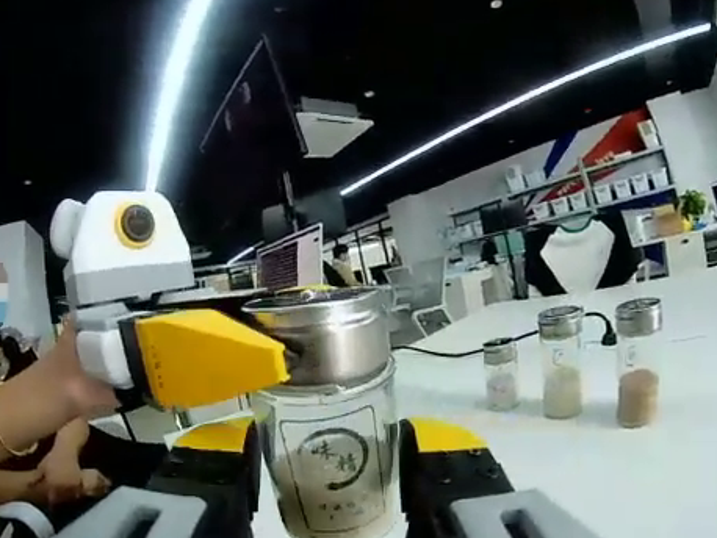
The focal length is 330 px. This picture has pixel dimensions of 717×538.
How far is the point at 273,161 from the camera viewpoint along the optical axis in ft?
2.467

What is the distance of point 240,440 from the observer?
8.4cm

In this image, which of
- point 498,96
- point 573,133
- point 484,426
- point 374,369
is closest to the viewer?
point 374,369

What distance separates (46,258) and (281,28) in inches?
205.83

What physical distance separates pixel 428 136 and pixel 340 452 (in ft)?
15.379

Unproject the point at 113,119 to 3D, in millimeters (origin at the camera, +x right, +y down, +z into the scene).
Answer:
(-2143, -1360, 2112)

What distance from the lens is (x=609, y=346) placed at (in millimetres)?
437

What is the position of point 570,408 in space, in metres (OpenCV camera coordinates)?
(0.242, 0.154, 0.291)

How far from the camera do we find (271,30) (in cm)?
191.6

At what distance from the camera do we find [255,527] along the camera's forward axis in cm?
21.7

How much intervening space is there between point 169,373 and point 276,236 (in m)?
2.159

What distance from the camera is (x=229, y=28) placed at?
1759 mm

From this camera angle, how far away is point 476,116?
3499 millimetres

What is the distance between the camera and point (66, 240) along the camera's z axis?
0.426ft

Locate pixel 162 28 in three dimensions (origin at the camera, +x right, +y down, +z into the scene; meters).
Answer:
(-1.241, -1.603, 1.443)

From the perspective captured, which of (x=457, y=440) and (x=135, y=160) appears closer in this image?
(x=457, y=440)

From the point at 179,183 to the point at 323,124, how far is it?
217.3 cm

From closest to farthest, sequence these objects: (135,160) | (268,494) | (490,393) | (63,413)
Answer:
(63,413) < (268,494) < (490,393) < (135,160)

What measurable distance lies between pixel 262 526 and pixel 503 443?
0.255 metres

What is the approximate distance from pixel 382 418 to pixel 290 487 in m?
0.035

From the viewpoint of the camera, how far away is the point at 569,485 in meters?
0.187

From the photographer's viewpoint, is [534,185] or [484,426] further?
[534,185]

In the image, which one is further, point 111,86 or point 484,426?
point 111,86
